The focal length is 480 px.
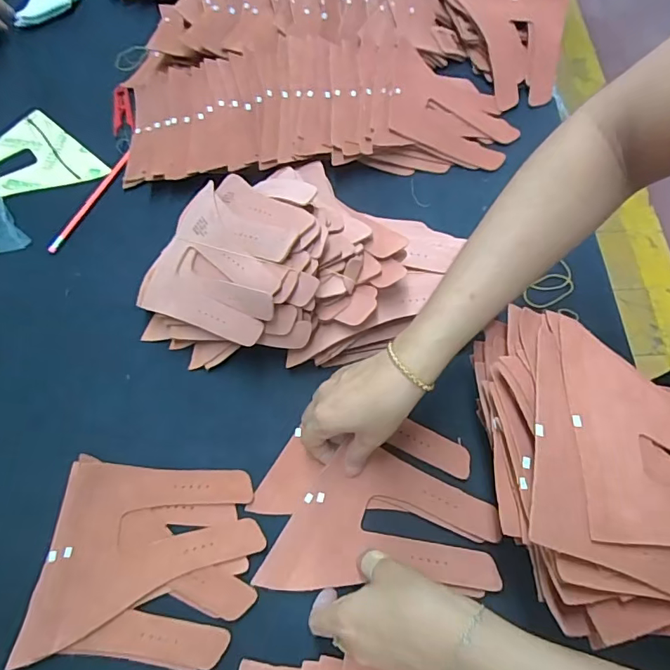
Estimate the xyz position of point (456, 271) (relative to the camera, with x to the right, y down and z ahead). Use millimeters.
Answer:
(88, -46, 351)

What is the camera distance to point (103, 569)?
401mm

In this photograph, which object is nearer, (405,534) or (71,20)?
(405,534)

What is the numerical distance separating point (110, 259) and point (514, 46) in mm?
574

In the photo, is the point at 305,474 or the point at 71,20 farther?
the point at 71,20

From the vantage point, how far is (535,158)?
33.4 centimetres

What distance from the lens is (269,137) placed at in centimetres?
54.5

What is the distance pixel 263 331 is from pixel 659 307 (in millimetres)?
1327

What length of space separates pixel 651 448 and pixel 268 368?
1.066 ft

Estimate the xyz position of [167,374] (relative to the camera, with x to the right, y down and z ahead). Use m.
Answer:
(-0.167, 0.040, 0.481)

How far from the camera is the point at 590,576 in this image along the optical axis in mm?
292

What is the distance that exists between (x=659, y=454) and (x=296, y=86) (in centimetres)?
51.2

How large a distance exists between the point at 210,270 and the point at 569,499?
0.34m

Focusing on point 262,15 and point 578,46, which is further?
point 578,46

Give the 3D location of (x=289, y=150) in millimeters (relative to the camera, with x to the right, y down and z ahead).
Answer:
(-51, -207, 541)

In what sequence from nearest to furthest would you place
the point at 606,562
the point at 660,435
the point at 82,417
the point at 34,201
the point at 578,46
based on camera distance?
the point at 606,562 → the point at 660,435 → the point at 82,417 → the point at 34,201 → the point at 578,46

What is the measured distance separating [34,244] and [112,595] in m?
0.38

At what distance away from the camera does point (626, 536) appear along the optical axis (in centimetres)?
29.3

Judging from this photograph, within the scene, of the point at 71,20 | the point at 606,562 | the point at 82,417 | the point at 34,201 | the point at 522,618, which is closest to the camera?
the point at 606,562

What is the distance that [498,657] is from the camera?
0.28 metres

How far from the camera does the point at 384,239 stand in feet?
1.41

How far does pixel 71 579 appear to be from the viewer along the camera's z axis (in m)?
0.40

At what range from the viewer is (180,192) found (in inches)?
21.65
